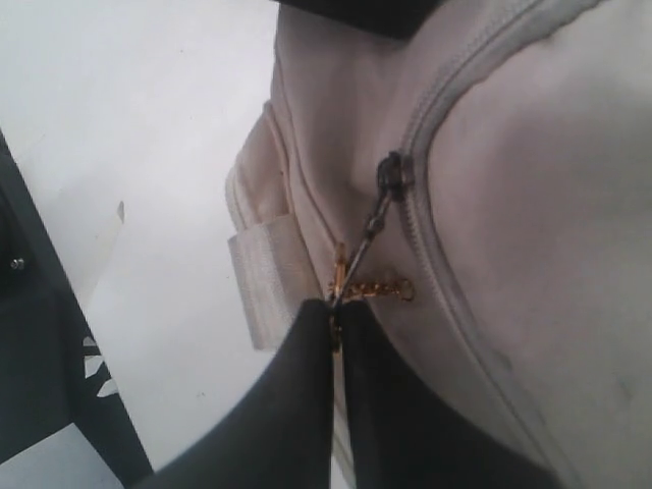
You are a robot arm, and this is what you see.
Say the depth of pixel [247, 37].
33.3 cm

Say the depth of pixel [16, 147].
39.7 cm

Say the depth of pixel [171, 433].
33.9 cm

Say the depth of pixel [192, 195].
34.1 cm

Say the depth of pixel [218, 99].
33.7 cm

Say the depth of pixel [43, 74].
39.3 cm

